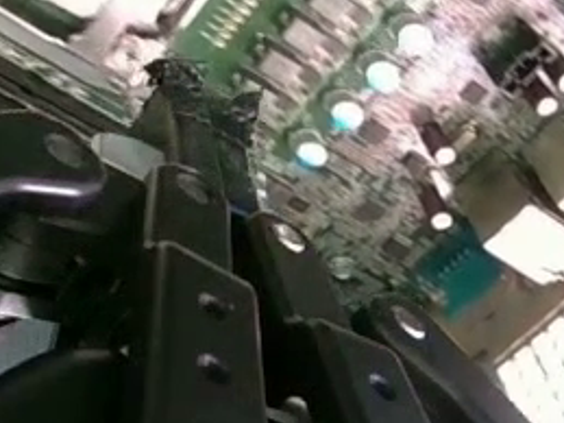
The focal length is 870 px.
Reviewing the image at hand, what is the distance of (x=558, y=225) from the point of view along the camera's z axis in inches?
9.32

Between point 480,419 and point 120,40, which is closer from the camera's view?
point 480,419

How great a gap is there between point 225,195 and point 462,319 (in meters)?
0.156

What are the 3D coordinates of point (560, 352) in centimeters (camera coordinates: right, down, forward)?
(7.0, 3.6, 24.0)

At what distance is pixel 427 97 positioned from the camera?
0.800 feet

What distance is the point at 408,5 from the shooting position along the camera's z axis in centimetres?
22.7

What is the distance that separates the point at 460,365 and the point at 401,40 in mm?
123

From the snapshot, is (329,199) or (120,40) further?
(329,199)

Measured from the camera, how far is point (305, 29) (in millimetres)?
220

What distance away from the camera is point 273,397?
0.103 m

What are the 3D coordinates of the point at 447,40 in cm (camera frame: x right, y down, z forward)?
(4.2, -4.5, 23.4)

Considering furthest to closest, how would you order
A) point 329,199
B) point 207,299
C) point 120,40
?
point 329,199, point 120,40, point 207,299

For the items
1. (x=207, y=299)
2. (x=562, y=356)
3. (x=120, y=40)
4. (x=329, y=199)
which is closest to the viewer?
(x=207, y=299)

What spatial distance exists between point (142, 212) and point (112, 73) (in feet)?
0.391

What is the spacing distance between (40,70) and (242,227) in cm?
12.1

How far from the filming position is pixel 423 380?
0.367ft

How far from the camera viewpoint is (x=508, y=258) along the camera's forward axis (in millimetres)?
242

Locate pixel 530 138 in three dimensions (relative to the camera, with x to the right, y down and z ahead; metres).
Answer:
(0.067, -0.020, 0.255)

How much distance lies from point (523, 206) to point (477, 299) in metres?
0.044

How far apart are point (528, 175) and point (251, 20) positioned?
0.286 ft

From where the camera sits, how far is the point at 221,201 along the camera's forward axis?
12.1 centimetres

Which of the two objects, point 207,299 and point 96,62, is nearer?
point 207,299

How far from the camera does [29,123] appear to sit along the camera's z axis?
0.358ft
